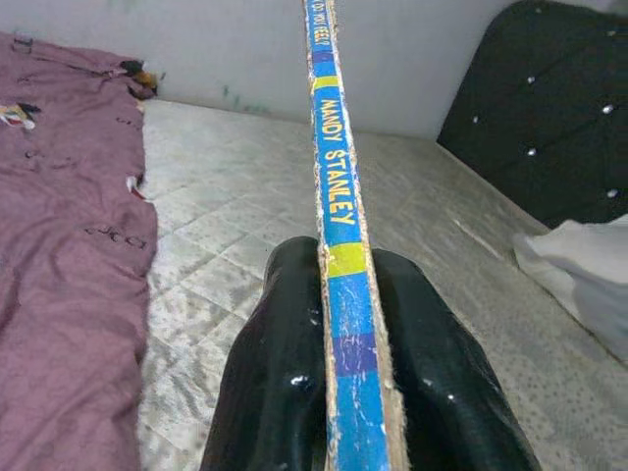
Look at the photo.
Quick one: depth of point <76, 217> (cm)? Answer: It's 63.0 centimeters away.
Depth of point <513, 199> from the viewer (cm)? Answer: Roughly 129.5 centimeters from the viewpoint.
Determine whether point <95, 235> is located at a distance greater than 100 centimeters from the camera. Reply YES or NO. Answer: NO
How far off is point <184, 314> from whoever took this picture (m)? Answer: Roughly 0.562 meters from the viewpoint.
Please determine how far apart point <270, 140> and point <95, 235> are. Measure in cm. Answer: Roughly 65.5 centimeters in a straight line.
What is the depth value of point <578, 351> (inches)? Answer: It's about 29.7 inches away.
